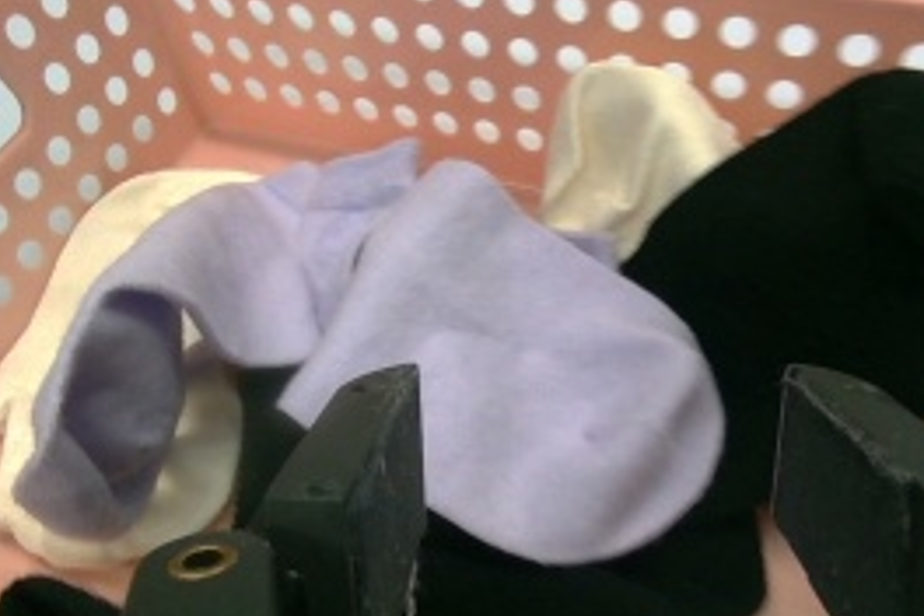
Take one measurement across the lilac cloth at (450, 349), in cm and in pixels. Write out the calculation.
Actual size ≈ 13.2 cm
Endpoints: (74, 327), (706, 365)
Size in pixels = √((706 - 74)² + (365 - 327)²) = 633 px
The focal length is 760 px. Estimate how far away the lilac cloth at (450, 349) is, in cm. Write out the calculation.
Depth = focal length × actual size / size in pixels = 760 × 13.2 / 633 = 15.8 cm
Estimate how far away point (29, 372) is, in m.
0.227
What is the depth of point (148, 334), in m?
0.158
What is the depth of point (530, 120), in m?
0.237
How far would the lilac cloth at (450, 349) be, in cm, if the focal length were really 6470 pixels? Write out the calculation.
Depth = focal length × actual size / size in pixels = 6470 × 13.2 / 633 = 134.9 cm
